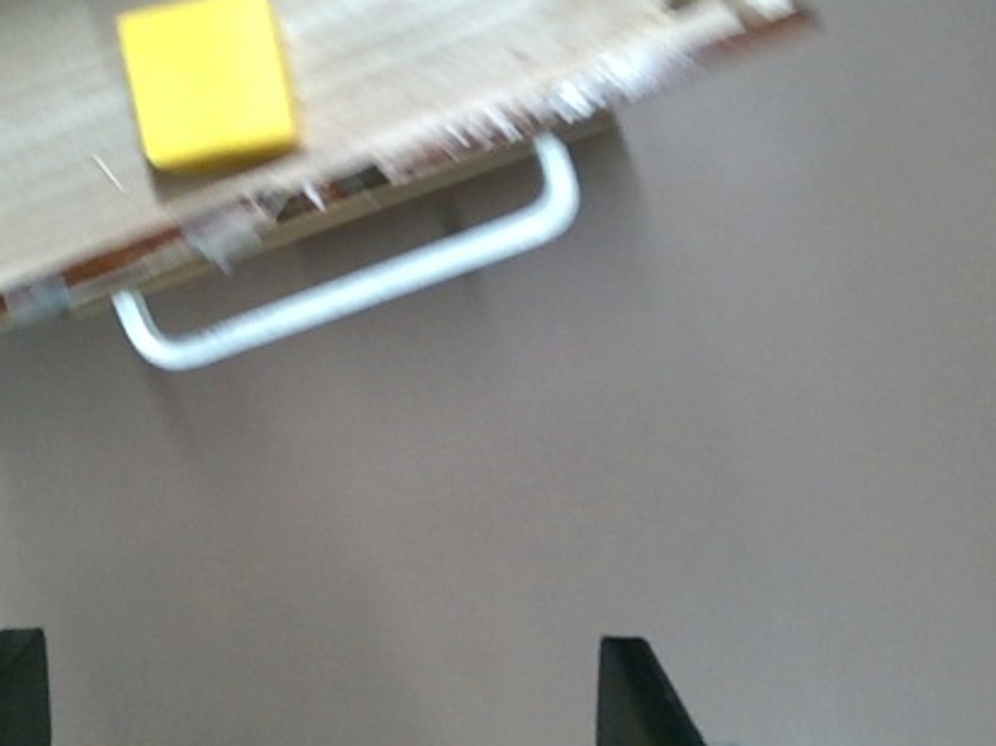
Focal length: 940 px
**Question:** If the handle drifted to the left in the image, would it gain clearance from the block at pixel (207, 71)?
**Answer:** no

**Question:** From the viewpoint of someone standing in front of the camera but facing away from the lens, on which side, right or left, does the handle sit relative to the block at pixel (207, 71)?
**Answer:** right

